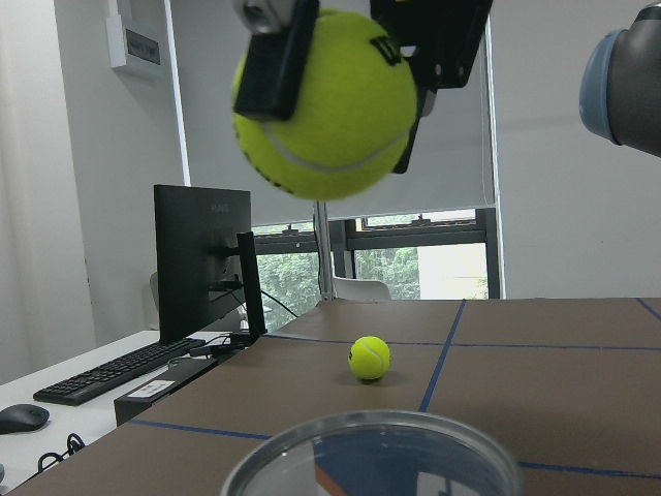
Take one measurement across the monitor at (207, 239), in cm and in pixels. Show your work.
Actual size ≈ 31.2 cm
Edges: (206, 188), (211, 322)
Apparent size = sqrt((211 - 206)^2 + (322 - 188)^2) = 134 px
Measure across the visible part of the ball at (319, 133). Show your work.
Actual size ≈ 7.5 cm
Edges: (276, 185), (396, 43)
Apparent size = sqrt((396 - 276)^2 + (185 - 43)^2) = 186 px
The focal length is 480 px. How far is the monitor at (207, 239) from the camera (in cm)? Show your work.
Depth = focal length * actual size / apparent size = 480 * 31.2 / 134 = 111.8 cm
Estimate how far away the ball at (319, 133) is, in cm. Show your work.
Depth = focal length * actual size / apparent size = 480 * 7.5 / 186 = 19.4 cm
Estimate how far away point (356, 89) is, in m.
0.181
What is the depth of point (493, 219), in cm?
245.3
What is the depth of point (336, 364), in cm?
84.8
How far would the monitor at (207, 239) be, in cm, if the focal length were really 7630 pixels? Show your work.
Depth = focal length * actual size / apparent size = 7630 * 31.2 / 134 = 1776.5 cm
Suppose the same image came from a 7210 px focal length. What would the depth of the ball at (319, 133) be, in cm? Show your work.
Depth = focal length * actual size / apparent size = 7210 * 7.5 / 186 = 290.7 cm
